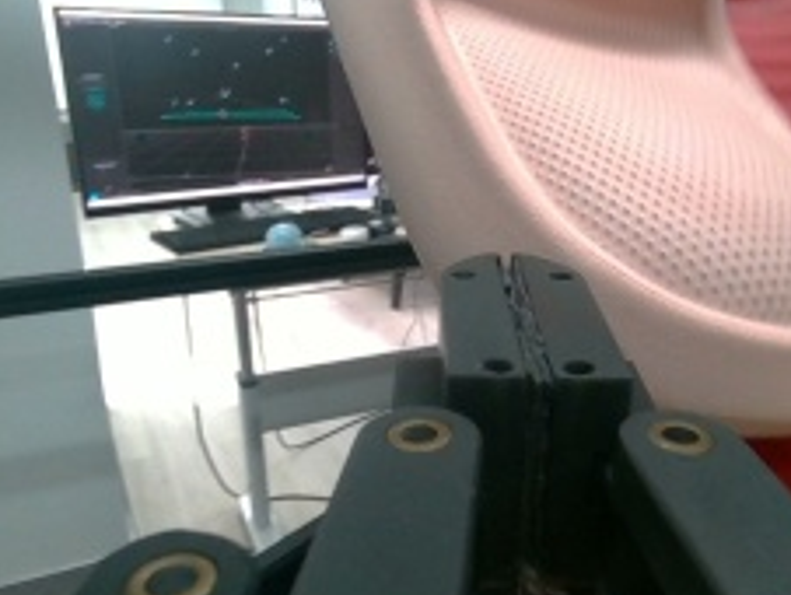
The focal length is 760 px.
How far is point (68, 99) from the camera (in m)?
1.320
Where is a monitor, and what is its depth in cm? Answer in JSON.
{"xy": [215, 120], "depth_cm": 148.9}
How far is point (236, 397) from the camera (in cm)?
181.6
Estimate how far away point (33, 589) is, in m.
1.554
